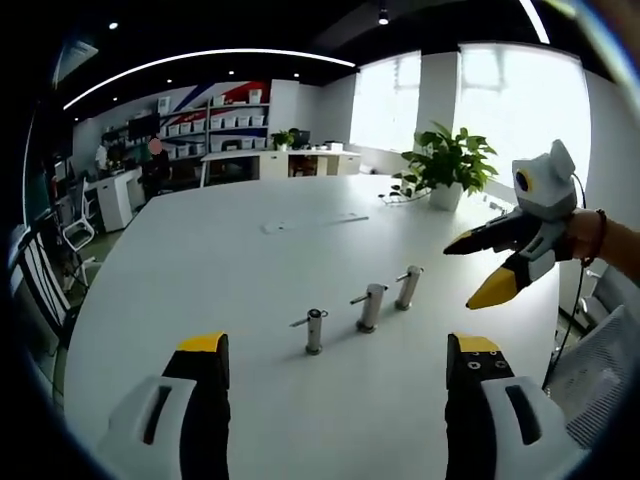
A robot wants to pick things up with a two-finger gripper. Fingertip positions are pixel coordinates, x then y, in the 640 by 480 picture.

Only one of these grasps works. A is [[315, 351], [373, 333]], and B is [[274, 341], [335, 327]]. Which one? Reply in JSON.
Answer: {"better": "B", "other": "slips"}

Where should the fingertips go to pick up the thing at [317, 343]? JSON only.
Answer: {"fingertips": [[300, 315], [321, 356]]}

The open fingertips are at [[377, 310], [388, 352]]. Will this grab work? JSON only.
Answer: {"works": false, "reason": "finger_hits_object"}

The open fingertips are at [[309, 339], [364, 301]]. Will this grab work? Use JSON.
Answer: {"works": false, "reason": "finger_hits_object"}

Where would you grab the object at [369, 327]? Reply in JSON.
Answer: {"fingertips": [[343, 303], [399, 308]]}

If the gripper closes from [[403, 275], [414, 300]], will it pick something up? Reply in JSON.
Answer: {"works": true}

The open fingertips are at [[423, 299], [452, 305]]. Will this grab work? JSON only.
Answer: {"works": false, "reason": "misses"}

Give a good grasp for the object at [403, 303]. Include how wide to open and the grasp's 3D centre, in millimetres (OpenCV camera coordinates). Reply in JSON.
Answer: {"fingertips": [[383, 289], [426, 284]], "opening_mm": 70, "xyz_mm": [102, 60, 280]}

